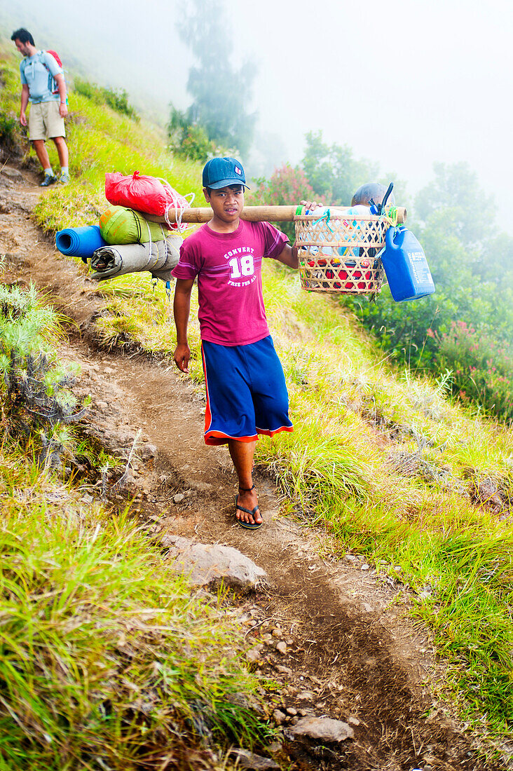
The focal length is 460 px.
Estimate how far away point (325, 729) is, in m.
1.694
